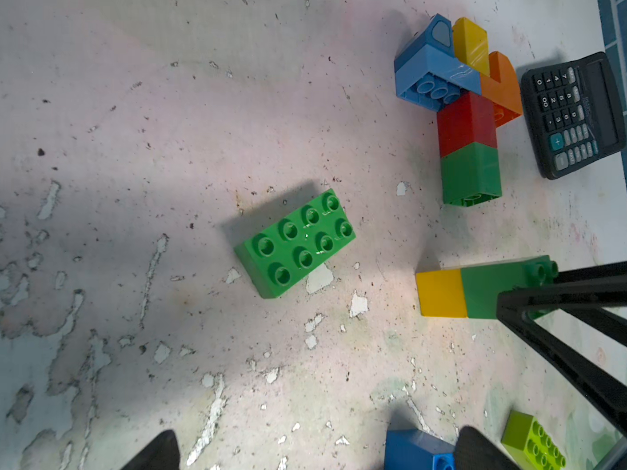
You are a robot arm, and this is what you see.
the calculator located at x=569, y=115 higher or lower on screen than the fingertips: higher
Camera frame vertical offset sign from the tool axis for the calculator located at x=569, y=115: up
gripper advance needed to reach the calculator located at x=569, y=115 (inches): 12.9
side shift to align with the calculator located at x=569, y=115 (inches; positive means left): -11.8
